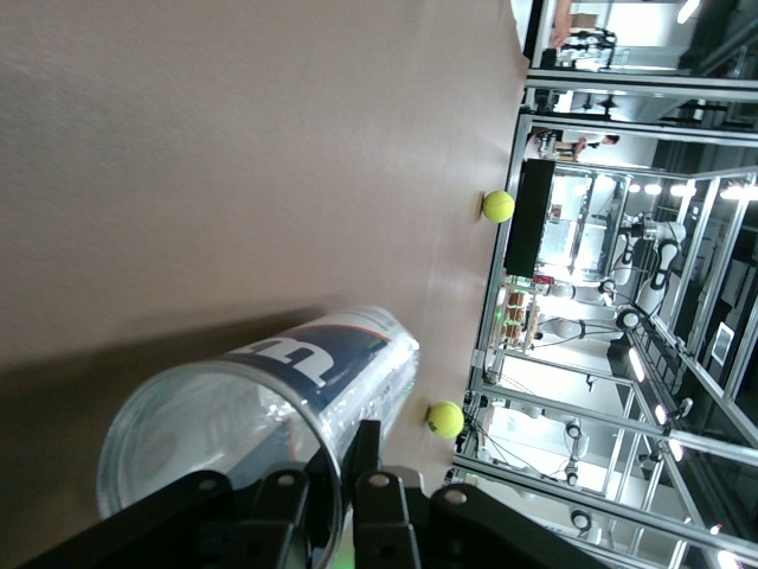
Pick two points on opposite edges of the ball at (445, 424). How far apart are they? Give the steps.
Actual size ≈ 6.7 cm
Edge pixels: (445, 401), (445, 438)
Size in the image = 438 - 401 = 37 px
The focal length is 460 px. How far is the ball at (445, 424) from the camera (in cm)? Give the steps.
Depth = focal length × actual size / size in the image = 460 × 6.7 / 37 = 83.3 cm
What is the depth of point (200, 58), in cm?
17.1
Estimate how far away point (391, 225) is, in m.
0.431
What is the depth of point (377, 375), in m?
0.191
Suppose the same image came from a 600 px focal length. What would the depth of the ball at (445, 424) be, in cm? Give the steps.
Depth = focal length × actual size / size in the image = 600 × 6.7 / 37 = 108.6 cm
